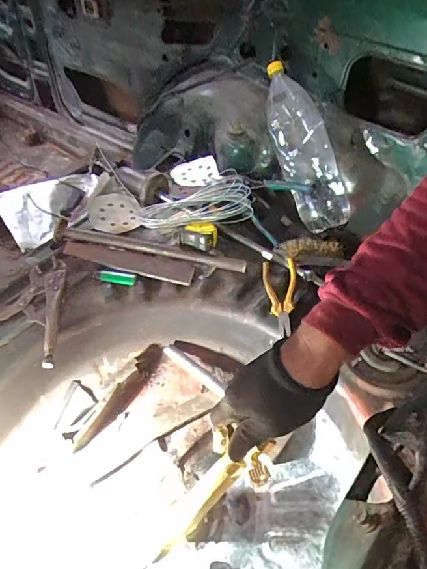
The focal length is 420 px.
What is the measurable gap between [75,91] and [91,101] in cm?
7.8

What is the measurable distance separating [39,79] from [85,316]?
1567 mm

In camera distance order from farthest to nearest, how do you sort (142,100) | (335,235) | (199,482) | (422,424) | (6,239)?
(142,100)
(6,239)
(335,235)
(199,482)
(422,424)

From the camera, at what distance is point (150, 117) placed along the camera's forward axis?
3.628ft

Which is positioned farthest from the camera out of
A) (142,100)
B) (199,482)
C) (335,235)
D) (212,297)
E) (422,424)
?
(142,100)

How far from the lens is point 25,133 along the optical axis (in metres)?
1.91

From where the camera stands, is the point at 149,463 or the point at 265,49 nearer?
the point at 149,463

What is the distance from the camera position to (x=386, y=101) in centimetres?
86.0

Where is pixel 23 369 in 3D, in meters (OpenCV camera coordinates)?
(-0.319, 0.143, 0.709)

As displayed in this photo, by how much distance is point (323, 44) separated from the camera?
800 millimetres

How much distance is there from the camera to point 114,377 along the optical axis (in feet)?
2.54

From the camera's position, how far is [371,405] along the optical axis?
2.144ft

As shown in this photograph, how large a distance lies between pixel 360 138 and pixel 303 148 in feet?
0.47

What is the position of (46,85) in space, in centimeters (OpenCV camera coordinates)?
(-71.3, -84.9, 180.0)

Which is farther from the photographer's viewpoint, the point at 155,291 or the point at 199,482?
the point at 155,291

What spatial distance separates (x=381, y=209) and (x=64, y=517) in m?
0.80

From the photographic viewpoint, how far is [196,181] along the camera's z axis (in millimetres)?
937

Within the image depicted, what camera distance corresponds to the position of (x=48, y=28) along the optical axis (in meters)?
1.60

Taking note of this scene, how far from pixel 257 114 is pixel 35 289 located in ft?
1.85

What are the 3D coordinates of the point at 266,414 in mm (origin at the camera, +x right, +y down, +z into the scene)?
(50, 123, 400)

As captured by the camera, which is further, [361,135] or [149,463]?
[361,135]

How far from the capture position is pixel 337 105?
0.85 meters

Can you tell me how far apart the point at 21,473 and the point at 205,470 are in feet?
0.97
